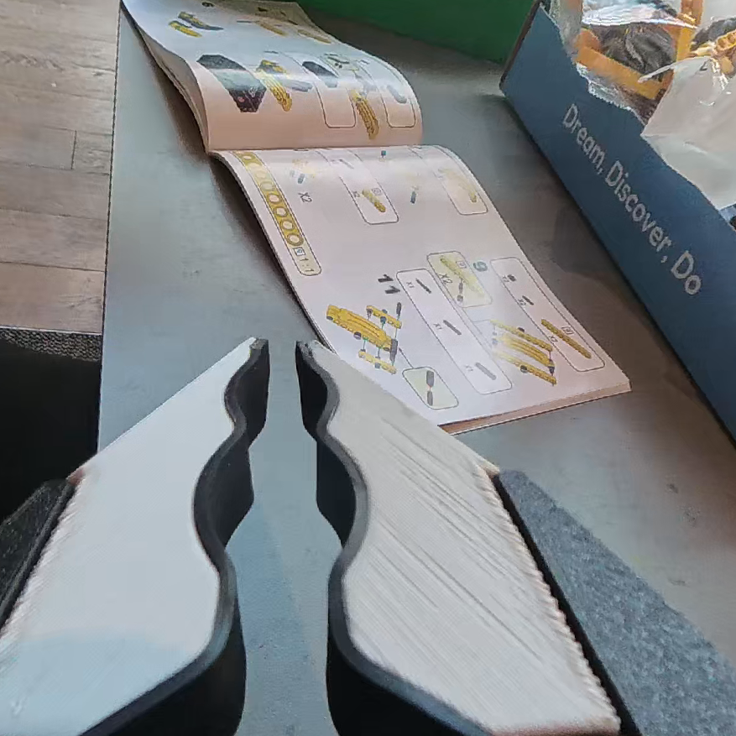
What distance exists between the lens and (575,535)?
0.090m

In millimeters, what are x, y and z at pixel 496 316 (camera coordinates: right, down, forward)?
(53, -20, 309)

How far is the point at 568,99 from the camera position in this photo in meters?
0.411

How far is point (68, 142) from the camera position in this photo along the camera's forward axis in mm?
1472

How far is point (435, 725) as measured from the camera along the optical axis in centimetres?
6.4

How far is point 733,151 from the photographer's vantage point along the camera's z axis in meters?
0.296

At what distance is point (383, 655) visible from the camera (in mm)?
70

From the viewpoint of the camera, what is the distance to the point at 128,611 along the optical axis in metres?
0.071

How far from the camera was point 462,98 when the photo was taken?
1.525ft

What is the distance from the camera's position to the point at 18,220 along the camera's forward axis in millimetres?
1248
